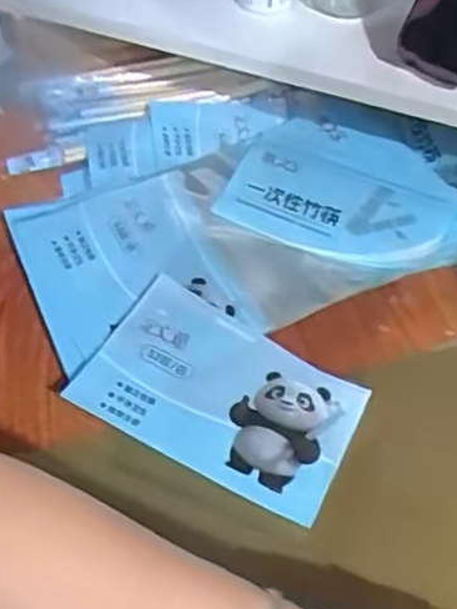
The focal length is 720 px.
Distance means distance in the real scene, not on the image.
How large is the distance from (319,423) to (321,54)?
0.32m

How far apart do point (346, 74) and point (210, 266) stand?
0.20 metres

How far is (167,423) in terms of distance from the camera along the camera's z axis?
51.5 centimetres

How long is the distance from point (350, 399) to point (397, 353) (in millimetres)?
66

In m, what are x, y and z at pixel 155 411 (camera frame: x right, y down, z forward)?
(-0.052, 0.076, 0.523)

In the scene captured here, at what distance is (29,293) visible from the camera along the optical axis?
59.3 cm

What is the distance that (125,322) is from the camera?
57.0 centimetres

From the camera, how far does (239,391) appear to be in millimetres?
540

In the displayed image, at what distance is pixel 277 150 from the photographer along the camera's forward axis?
0.66 m

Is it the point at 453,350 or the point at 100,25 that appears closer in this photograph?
the point at 453,350

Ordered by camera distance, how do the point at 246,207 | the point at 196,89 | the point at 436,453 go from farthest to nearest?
the point at 196,89, the point at 246,207, the point at 436,453

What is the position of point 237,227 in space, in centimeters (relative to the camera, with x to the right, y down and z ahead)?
(0.9, -6.8, 63.2)

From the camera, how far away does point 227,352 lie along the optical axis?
55.6cm

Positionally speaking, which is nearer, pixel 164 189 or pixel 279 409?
pixel 279 409

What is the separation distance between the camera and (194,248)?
0.62m

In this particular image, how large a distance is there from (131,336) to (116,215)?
0.13 m

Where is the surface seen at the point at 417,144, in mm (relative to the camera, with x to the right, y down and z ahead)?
(181, -154, 678)

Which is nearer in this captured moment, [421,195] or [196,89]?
[421,195]

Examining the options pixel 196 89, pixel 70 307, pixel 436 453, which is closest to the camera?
pixel 436 453

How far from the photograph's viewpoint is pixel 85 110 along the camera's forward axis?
0.70 m

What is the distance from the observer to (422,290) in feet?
1.99

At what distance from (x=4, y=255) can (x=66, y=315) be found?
9.3 cm

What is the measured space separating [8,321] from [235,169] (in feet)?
0.81
